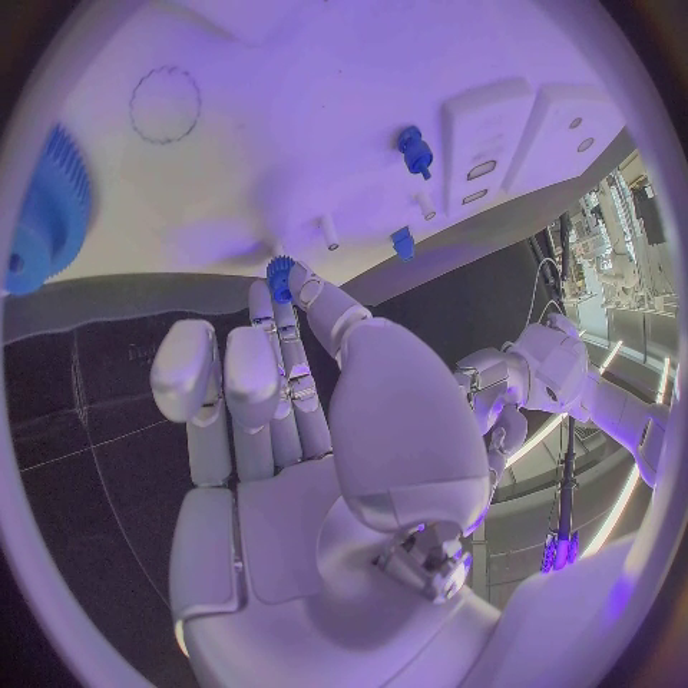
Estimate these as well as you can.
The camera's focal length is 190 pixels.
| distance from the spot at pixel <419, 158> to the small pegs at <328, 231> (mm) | 70 |
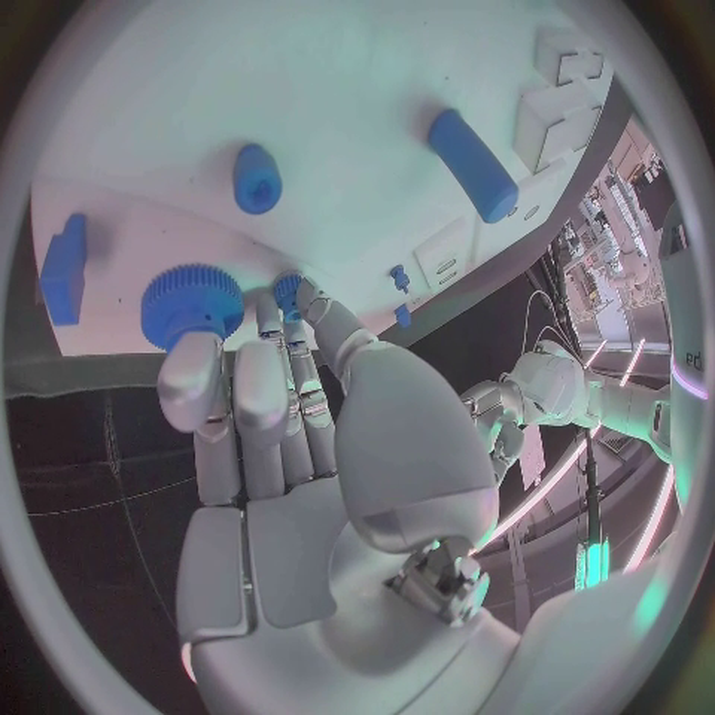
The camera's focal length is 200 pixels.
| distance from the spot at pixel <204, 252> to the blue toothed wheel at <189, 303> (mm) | 22 |
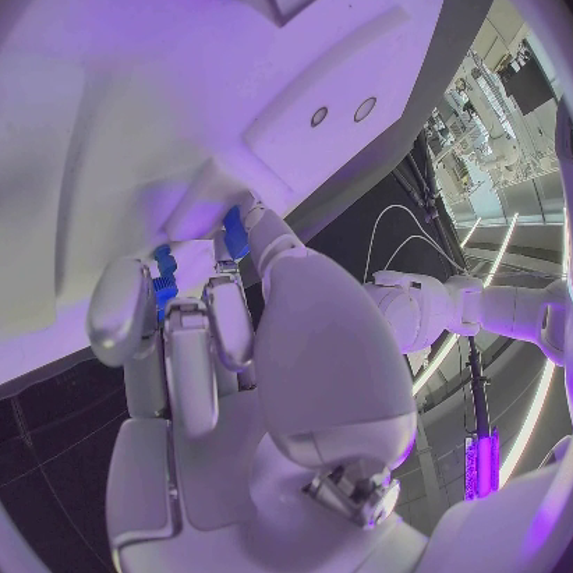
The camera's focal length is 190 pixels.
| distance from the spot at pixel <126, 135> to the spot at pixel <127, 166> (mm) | 11 |
